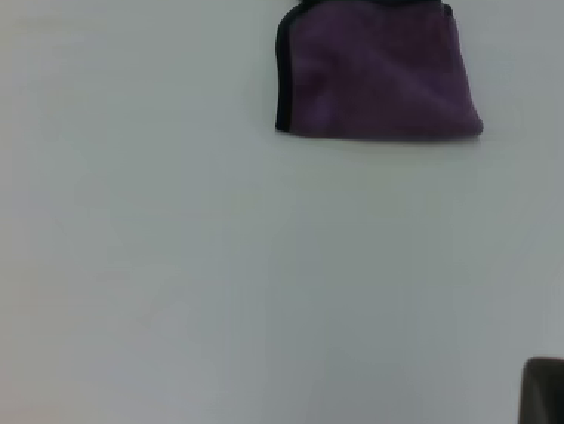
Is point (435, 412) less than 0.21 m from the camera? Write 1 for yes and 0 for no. 0
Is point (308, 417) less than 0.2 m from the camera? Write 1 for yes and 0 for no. 0
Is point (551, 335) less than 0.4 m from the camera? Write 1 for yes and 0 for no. 0
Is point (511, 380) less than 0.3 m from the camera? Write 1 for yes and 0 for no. 0
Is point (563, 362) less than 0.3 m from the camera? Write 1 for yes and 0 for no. 0
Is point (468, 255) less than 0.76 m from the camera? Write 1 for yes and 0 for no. 1
